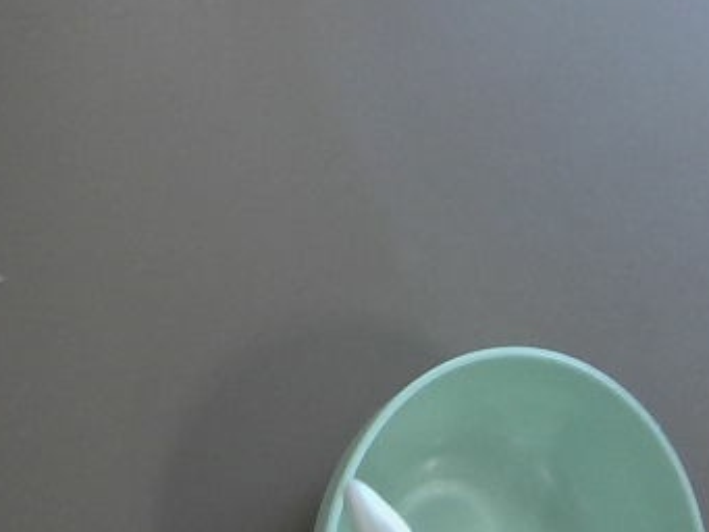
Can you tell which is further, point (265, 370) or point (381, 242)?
point (381, 242)

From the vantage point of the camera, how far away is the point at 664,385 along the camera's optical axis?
40.3cm

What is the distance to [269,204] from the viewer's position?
35.1 cm

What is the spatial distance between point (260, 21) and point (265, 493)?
0.17m

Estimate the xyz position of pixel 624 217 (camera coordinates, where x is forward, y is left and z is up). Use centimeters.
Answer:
(41.3, -11.5, 2.1)

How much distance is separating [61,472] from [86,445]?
0.43 inches

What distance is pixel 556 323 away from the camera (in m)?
0.39

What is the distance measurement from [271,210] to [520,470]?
12.9cm

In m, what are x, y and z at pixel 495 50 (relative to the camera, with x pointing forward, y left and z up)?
(0.405, -0.060, 0.091)

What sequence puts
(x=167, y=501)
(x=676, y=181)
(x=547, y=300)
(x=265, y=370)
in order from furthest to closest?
(x=676, y=181) > (x=547, y=300) > (x=265, y=370) > (x=167, y=501)

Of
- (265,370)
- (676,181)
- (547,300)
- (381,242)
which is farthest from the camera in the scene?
(676,181)

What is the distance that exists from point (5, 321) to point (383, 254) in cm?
13.6

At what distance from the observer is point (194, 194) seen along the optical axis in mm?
341

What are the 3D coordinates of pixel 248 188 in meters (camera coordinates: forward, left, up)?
(0.349, 0.038, 0.028)

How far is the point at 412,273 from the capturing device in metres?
0.37

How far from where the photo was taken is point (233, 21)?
14.16 inches

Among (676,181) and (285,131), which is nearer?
(285,131)

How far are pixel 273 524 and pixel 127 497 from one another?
0.162 ft

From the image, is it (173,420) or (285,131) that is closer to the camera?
(173,420)

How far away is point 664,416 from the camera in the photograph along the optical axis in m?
0.40

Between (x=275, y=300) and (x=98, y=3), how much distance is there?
124 millimetres

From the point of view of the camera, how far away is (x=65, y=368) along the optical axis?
0.31 metres

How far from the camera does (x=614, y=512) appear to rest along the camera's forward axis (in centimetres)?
34.0
